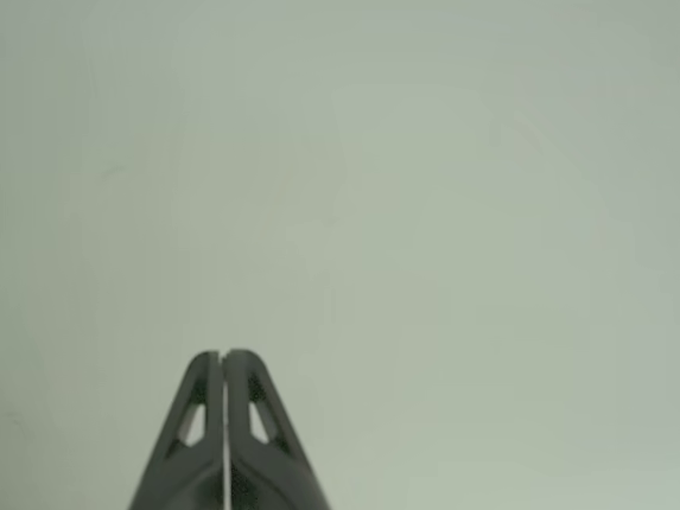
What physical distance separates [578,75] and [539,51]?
2.00 inches

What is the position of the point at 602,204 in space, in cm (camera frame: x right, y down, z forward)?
(28.7, -5.3, 72.9)

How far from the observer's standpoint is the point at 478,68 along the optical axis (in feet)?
2.109

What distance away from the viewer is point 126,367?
2.314ft

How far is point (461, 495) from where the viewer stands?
34.70 inches

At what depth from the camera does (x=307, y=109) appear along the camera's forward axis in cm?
62.4

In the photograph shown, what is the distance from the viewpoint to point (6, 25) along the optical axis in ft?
1.753

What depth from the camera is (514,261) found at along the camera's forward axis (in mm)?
740

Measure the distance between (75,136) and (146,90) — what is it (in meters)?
0.091

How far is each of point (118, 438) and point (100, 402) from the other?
6.6cm

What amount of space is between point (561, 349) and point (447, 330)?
6.06 inches

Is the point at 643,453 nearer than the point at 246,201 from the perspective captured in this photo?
No

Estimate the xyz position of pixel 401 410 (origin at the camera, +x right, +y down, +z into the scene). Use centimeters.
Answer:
(8.3, 21.2, 80.3)

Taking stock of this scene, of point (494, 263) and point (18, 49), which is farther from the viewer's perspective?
point (494, 263)

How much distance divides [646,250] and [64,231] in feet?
2.222

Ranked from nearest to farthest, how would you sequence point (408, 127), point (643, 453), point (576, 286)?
point (408, 127)
point (576, 286)
point (643, 453)

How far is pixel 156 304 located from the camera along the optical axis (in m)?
0.677

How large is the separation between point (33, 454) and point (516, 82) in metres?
0.762

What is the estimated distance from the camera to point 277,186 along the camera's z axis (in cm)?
64.8

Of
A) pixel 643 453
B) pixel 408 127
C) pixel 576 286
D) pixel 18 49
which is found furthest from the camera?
pixel 643 453

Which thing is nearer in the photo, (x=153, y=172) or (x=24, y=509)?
(x=153, y=172)

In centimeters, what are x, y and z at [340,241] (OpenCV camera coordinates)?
(-0.1, -1.5, 68.9)

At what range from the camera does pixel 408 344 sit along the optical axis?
0.760m
